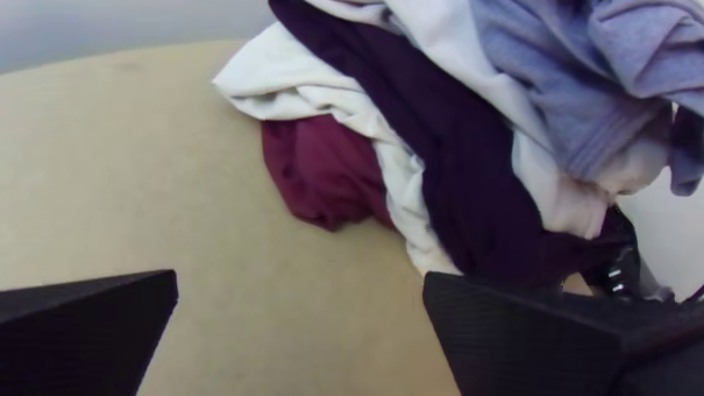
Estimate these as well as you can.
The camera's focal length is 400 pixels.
Q1. camera to the point at <533, 83> distance pls
Measure in mm. Tell me briefly.
A1. 166 mm, roughly.

Q2. closer to camera: the point at <200, 27> or the point at <196, 250>? Answer in a sentence.
A2. I'd say the point at <196, 250>.

Q3. Please compute the straight-line distance between the point at <196, 250> and the point at <533, 83>. Measure in mm. Tell me briefly.
A3. roughly 202 mm

Q4. 500 mm — is the point at <308, 297> closer than that to the camera? (yes/no)
A4. Yes.

Q5. How far apart, point to point, are the point at <308, 297> and the point at <411, 128>, in mm? Answer in a sentence.
A5. I get 109 mm.

Q6. depth from camera for the point at <355, 46>
Measure in mm. Answer in a sentence.
A6. I'd estimate 241 mm.

Q7. What is the distance between the camera and the point at <411, 186>, in mm? Answer in a sentence.
A7. That's 228 mm.

